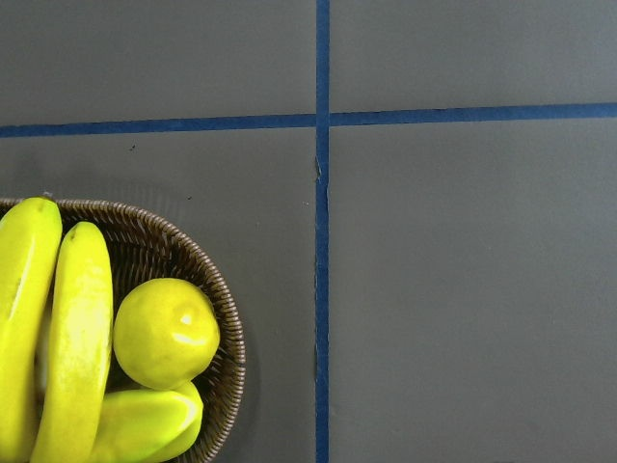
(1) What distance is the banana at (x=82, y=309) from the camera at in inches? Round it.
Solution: 11 inches, roughly.
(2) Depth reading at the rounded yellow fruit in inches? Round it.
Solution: 12 inches from the camera.
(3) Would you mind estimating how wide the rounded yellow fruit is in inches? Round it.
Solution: 3 inches, roughly.
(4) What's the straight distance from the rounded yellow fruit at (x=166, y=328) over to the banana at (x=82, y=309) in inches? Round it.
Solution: Somewhere around 2 inches.
